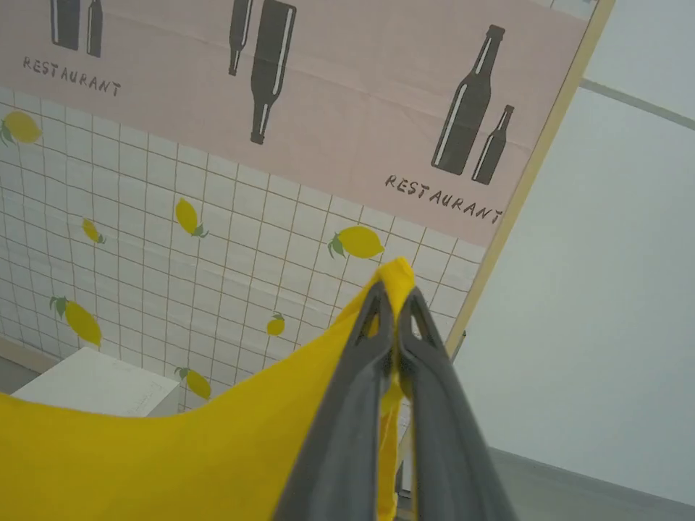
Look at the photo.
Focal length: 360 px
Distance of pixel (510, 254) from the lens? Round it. Roughly 0.68 metres from the viewpoint.
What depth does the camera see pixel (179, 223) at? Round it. Around 0.61 metres.
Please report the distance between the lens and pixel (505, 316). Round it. Roughly 0.72 metres.
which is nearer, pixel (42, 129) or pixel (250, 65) Pixel (250, 65) is closest.
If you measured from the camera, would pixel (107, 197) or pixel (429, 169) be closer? Pixel (429, 169) is closest.
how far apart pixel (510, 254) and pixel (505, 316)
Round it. 0.14 metres or so.
